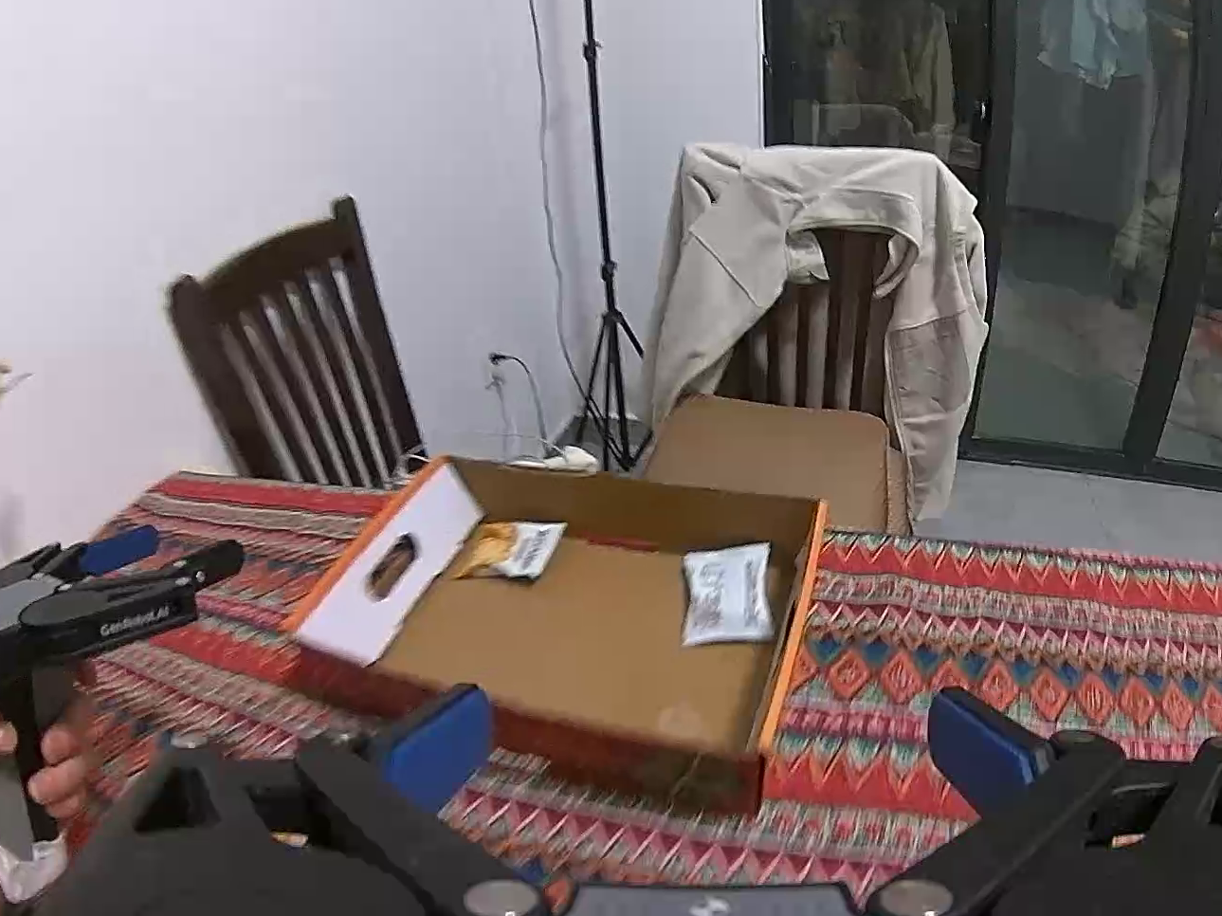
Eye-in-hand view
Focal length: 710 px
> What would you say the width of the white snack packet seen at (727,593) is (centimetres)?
Maybe 6.0 cm.
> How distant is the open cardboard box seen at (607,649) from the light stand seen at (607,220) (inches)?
Roughly 54.5 in in a straight line.
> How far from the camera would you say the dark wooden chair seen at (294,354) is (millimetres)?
Approximately 902 mm.
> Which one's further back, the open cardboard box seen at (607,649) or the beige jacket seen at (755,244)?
Farther: the beige jacket
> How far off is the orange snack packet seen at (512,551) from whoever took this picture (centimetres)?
Somewhere near 55.4 cm.
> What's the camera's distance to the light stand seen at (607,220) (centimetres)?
158.3 cm, roughly.
